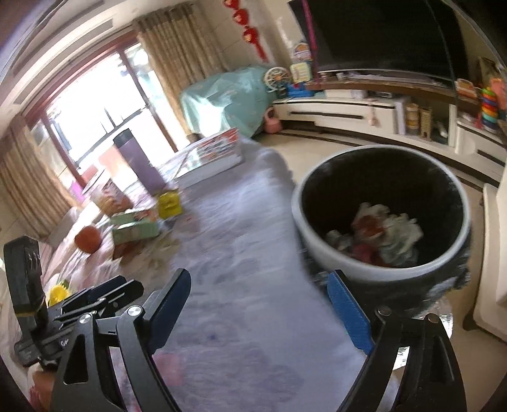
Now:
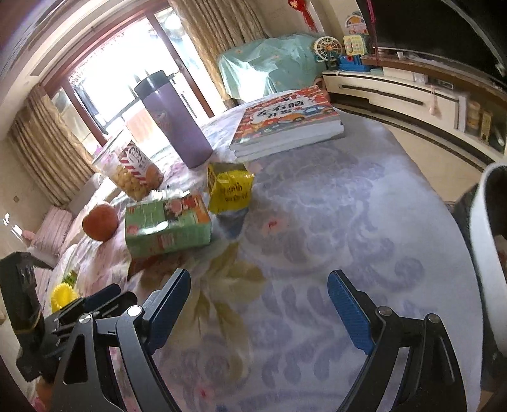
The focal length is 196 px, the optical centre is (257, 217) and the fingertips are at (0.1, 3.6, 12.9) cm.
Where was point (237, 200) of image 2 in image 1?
[172, 209]
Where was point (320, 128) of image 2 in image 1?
[226, 160]
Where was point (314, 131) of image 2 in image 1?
[222, 163]
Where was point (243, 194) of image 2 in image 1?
[175, 205]
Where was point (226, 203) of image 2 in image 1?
[166, 211]
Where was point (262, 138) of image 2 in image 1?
[192, 171]
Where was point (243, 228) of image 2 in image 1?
[175, 224]
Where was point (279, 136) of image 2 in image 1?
[202, 169]
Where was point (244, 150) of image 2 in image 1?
[182, 180]
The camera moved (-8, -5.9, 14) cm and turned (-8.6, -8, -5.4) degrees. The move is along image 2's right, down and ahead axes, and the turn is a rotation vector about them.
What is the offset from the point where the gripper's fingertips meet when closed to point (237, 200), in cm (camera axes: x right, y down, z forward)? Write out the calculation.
Same point in image 1: (172, 209)
Lens distortion: too large to triangulate
Depth by eye ≈ 19.7 cm
Right of the camera = (x − centre x) × depth ÷ focal length = (237 − 257) × 19.7 ÷ 196 = -2.0 cm
Down from the camera = (y − centre y) × depth ÷ focal length = (200 − 217) × 19.7 ÷ 196 = -1.7 cm
From the fingertips = (right, down, depth) − fingertips = (-2.0, -1.7, 19.7) − (0.1, 3.6, 12.9) = (-2.1, -5.3, 6.8) cm
If I closed now, would that point be between the fingertips? no
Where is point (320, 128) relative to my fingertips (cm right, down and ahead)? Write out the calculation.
Same point in image 1: (226, 160)
Lens distortion: too large to triangulate
Depth by eye ≈ 22.2 cm
Right of the camera ≈ 8.1 cm
Down from the camera ≈ -11.4 cm
From the fingertips = (right, down, depth) − fingertips = (8.1, -11.4, 22.2) − (0.1, 3.6, 12.9) = (8.0, -15.0, 9.3) cm
If I closed now, would that point be between the fingertips? no
